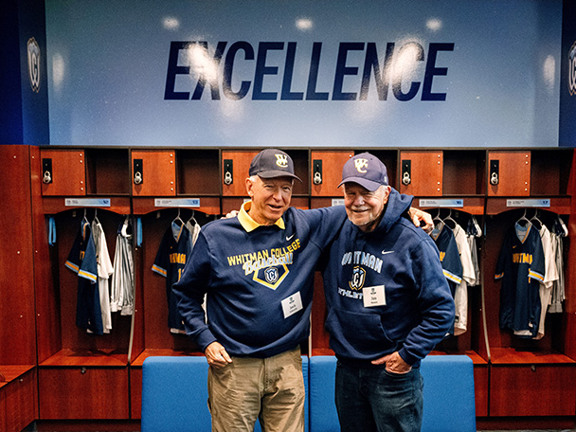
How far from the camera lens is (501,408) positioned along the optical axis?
3.48m

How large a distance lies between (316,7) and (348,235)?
2800mm

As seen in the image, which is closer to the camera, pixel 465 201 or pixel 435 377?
pixel 435 377

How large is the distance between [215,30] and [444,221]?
2.50 meters

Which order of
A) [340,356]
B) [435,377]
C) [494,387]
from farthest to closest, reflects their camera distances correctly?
[494,387] > [435,377] > [340,356]

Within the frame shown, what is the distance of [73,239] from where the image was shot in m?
3.85

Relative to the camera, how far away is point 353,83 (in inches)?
155

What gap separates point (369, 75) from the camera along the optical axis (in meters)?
3.92

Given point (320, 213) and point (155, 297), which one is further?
point (155, 297)

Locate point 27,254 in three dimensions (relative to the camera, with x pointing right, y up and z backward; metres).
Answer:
(-1.95, -0.29, -3.48)

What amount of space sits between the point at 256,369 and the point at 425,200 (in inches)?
88.5

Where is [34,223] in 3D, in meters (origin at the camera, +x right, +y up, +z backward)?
(-1.90, -0.05, -3.48)

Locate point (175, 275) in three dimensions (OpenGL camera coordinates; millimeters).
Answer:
(-887, -468, -3643)

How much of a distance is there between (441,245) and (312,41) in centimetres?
203

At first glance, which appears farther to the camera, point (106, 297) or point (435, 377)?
point (106, 297)

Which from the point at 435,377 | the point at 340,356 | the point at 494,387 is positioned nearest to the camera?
the point at 340,356

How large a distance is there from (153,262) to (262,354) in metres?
2.27

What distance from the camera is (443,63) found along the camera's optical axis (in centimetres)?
390

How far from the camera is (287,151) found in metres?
3.59

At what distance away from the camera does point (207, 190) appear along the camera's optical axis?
151 inches

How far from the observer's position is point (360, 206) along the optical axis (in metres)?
1.63

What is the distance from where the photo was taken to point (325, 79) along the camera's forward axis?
12.9 ft

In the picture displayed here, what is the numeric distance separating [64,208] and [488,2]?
12.6ft
